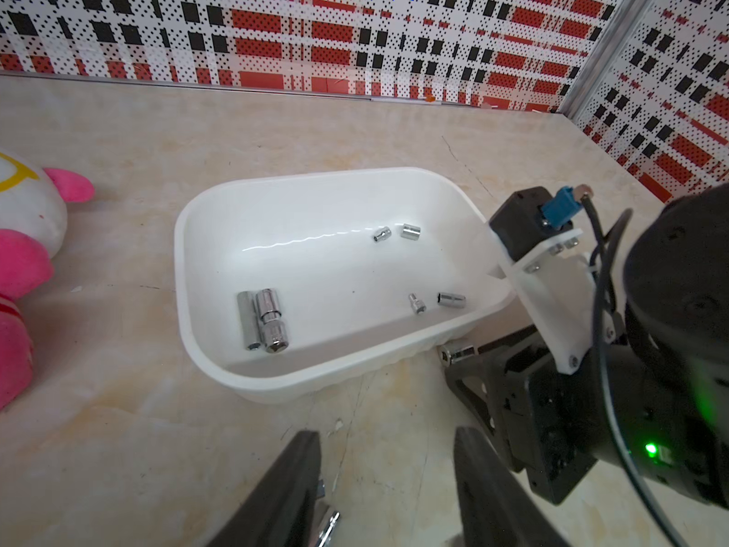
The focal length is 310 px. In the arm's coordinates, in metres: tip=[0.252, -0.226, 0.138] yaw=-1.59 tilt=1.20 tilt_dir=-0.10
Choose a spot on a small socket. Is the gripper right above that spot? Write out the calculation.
Small socket: at (418, 306)
Where the gripper would land: (340, 500)
Gap right in the image ≈ 0.058 m
Gap up in the image ≈ 0.138 m
Image right, in the arm's axes = (cos(yaw), sin(yaw)) = (cos(-1.59), sin(-1.59)) = (-0.019, -1.000)
Image up, in the arm's axes = (-sin(yaw), cos(yaw)) = (1.000, -0.019)
Move = gap right × image right + gap up × image up = 0.058 × (-0.019, -1.000) + 0.138 × (1.000, -0.019) = (0.137, -0.061) m
Target = tip + move = (0.252, -0.226) + (0.137, -0.061) = (0.389, -0.287) m
Distance to move = √(0.137² + (-0.061)²) = 0.150 m
Lined up (within 0.02 m)? 0.150 ≥ 0.02, so no
